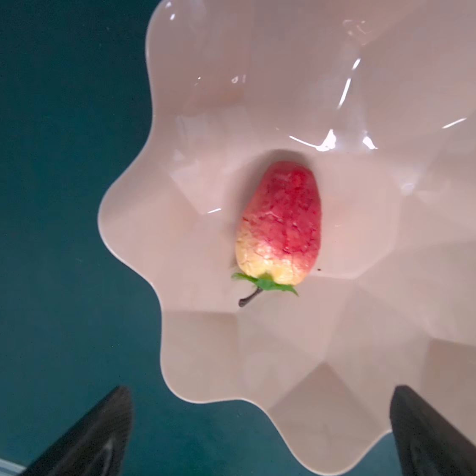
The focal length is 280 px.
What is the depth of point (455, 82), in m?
0.14
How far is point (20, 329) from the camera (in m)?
0.27
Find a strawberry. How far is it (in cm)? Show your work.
Position in the image: (279, 221)
Edge pixels: (275, 289), (282, 162)
Apparent size = √((282 − 275)² + (289 − 162)²) = 127 px
Real size ≈ 7.1 cm
Depth = focal length × real size ÷ apparent size = 280 × 7.1 ÷ 127 = 15.7 cm
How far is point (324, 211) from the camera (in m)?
0.19
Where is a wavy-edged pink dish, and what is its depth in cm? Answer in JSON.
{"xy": [430, 307], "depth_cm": 17.9}
